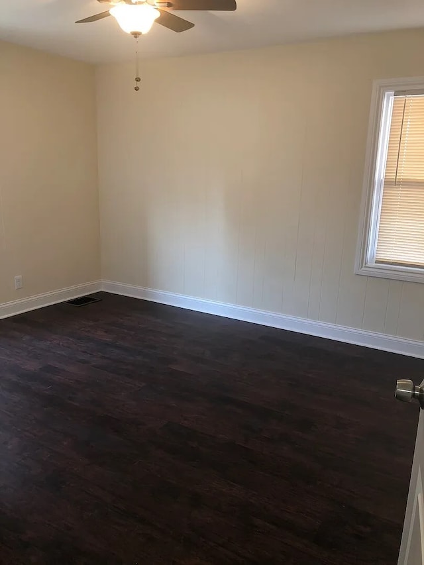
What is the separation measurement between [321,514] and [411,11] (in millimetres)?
2958

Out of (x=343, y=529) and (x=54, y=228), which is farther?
(x=54, y=228)

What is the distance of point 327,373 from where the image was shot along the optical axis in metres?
3.26

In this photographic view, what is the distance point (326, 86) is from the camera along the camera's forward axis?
3.57 meters

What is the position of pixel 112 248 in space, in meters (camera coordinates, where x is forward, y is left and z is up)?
(5.09, 1.12, 0.38)

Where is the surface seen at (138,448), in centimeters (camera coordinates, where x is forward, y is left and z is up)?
(232, 38, -85)

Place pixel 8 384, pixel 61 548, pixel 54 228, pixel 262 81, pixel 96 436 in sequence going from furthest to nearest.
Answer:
pixel 54 228, pixel 262 81, pixel 8 384, pixel 96 436, pixel 61 548

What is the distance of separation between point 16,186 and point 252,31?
2446mm

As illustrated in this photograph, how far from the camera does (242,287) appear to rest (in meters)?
4.30

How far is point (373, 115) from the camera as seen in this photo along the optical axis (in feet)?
11.2

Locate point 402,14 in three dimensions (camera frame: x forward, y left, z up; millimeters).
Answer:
(2891, -1221, 1720)

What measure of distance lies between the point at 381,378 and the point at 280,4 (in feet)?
8.36

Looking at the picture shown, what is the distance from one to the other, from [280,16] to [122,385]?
2.66 m

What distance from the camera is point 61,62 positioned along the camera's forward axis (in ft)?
14.3

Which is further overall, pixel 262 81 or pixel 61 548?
pixel 262 81

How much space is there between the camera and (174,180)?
4465 mm

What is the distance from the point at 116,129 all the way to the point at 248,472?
379cm

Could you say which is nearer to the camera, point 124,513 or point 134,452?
point 124,513

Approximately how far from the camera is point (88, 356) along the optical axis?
342 cm

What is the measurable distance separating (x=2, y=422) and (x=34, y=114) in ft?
9.55

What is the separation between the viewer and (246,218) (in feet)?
13.5

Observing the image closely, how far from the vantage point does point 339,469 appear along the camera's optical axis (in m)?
2.21

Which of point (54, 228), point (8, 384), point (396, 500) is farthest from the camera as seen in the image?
point (54, 228)
